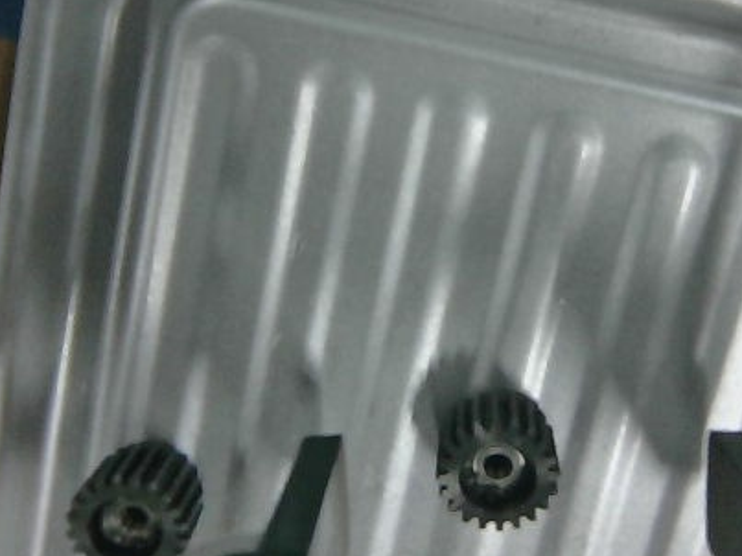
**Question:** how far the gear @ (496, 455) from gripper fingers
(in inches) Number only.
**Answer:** 0.5

